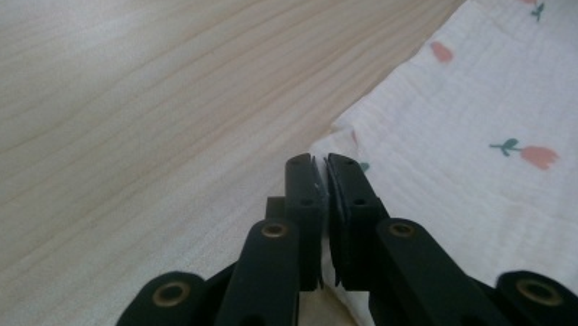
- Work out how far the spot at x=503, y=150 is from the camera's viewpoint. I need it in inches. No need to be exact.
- 6in.
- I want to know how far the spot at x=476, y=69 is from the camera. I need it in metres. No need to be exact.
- 0.18m.
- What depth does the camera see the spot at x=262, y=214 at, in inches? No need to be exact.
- 4in.
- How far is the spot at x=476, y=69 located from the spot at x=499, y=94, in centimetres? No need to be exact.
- 2cm.
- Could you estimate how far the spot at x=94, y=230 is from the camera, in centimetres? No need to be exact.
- 10cm.
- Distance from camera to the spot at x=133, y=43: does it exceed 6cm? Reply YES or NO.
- YES.
